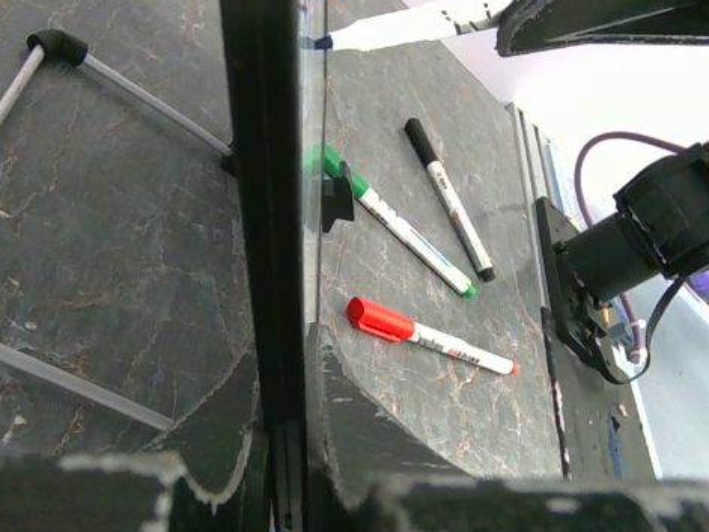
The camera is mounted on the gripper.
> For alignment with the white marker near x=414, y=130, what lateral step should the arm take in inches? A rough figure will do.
right: 4in
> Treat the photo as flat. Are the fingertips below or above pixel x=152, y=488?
above
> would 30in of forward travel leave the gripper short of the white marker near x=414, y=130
no
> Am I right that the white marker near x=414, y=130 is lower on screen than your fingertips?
no
